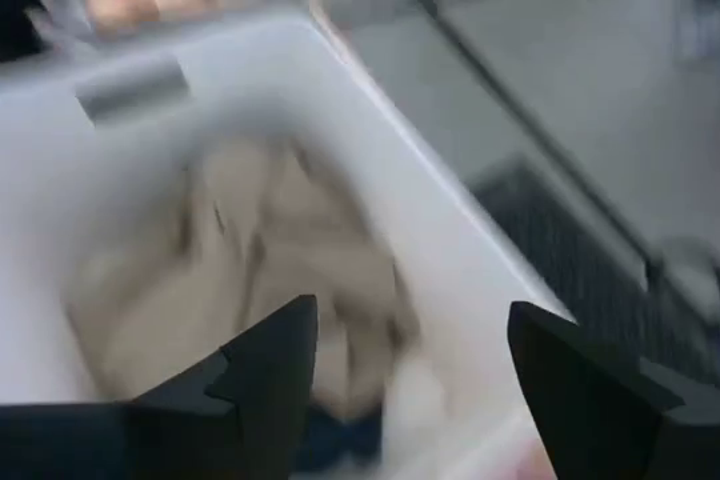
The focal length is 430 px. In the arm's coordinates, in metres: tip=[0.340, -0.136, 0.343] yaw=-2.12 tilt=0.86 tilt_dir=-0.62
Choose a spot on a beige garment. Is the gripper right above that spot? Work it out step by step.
Beige garment: at (260, 260)
Going straight down, the gripper lands at: (356, 427)
Offset right in the image: about -0.084 m
Offset up in the image: about 0.120 m
Image right, in the arm's axes = (cos(yaw), sin(yaw)) = (cos(-2.12), sin(-2.12)) = (-0.522, -0.853)
Image up, in the arm's axes = (-sin(yaw), cos(yaw)) = (0.853, -0.522)
Move = offset right * image right + offset up * image up = -0.084 * (-0.522, -0.853) + 0.120 * (0.853, -0.522) = (0.146, 0.009) m
Target = tip + move = (0.340, -0.136) + (0.146, 0.009) = (0.486, -0.127) m
Length of the move = sqrt(0.146^2 + 0.009^2) = 0.146 m
Lined up (within 0.02 m)? 0.146 >= 0.02, so no
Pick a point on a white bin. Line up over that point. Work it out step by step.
White bin: at (400, 147)
Going straight down, the gripper lands at: (356, 427)
Offset right in the image: about 0.021 m
Offset up in the image: about 0.182 m
Image right, in the arm's axes = (cos(yaw), sin(yaw)) = (cos(-2.12), sin(-2.12)) = (-0.522, -0.853)
Image up, in the arm's axes = (-sin(yaw), cos(yaw)) = (0.853, -0.522)
Move = offset right * image right + offset up * image up = 0.021 * (-0.522, -0.853) + 0.182 * (0.853, -0.522) = (0.144, -0.113) m
Target = tip + move = (0.340, -0.136) + (0.144, -0.113) = (0.484, -0.249) m
Length of the move = sqrt(0.144^2 + (-0.113)^2) = 0.183 m
Lined up before moving (within 0.02 m)? 0.183 >= 0.02, so no
